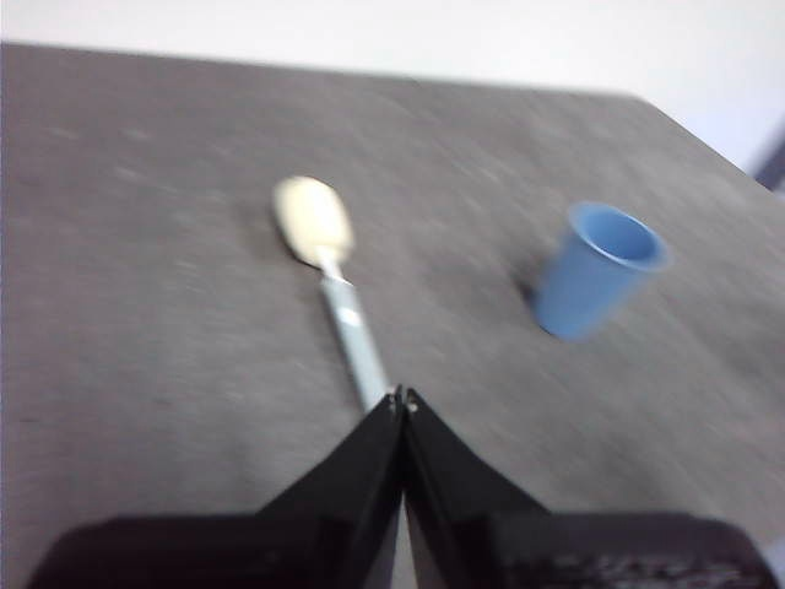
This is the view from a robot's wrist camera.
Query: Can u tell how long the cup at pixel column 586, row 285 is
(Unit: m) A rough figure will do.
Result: 0.12
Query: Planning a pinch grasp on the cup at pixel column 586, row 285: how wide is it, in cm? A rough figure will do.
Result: 7
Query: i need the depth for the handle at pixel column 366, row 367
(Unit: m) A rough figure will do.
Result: 0.41
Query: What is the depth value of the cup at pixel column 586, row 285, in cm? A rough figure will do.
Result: 47
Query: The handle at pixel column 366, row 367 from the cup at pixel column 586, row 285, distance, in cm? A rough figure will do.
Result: 20
